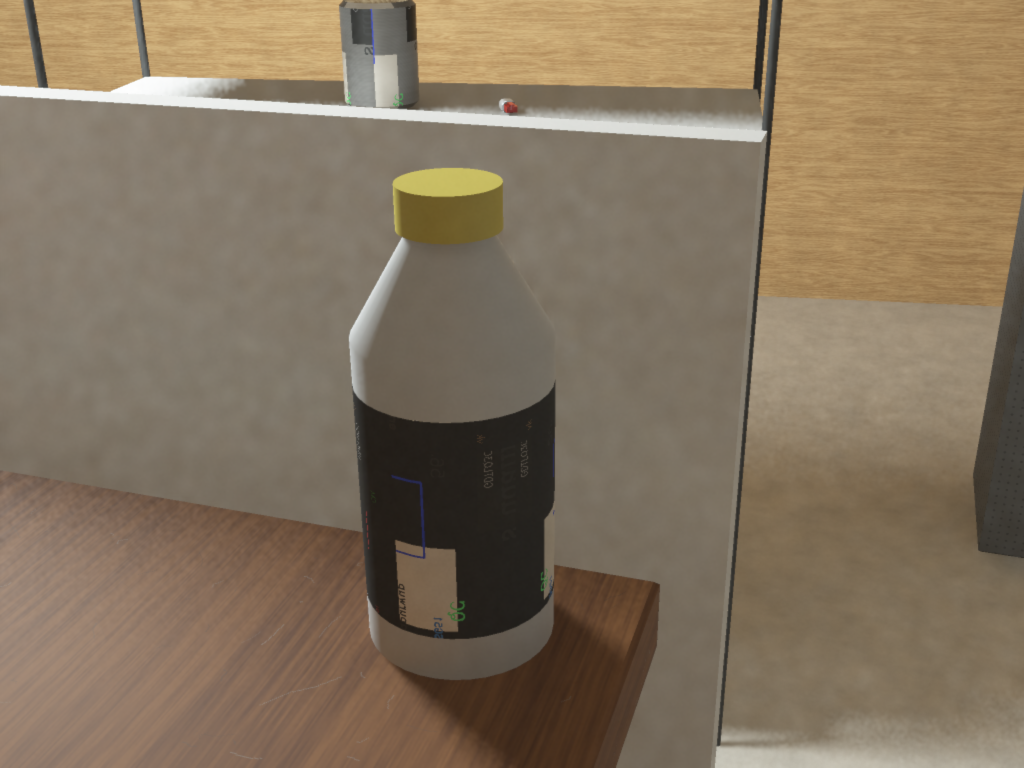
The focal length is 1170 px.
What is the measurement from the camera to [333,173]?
0.506 meters

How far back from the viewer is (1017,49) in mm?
2618

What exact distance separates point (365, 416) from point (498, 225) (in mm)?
65

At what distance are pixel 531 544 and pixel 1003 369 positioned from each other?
168.0 cm

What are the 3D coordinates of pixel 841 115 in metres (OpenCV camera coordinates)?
(0.767, -0.625, 2.734)

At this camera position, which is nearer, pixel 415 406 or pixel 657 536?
pixel 415 406

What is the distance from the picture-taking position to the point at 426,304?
1.031 ft

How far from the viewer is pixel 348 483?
571 millimetres

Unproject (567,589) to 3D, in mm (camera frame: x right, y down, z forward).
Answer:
(19, 69, 396)

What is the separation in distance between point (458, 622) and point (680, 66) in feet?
8.414

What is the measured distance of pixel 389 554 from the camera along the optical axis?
343 mm

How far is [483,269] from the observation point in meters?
0.317

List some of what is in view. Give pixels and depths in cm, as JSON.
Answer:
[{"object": "bottle", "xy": [455, 438], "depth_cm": 32.0}]

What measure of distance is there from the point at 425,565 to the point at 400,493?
23mm

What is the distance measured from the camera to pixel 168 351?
57.3cm

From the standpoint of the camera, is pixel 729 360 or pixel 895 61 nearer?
pixel 729 360

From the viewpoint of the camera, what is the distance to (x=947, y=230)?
2807 millimetres

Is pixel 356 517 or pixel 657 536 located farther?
pixel 356 517
